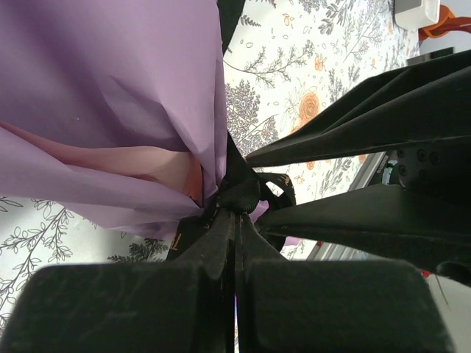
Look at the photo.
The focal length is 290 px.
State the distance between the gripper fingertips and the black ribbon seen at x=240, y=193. 1.4cm away.
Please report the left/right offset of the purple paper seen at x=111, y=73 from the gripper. 5.0cm left or so.
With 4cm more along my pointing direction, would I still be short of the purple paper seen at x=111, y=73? No.
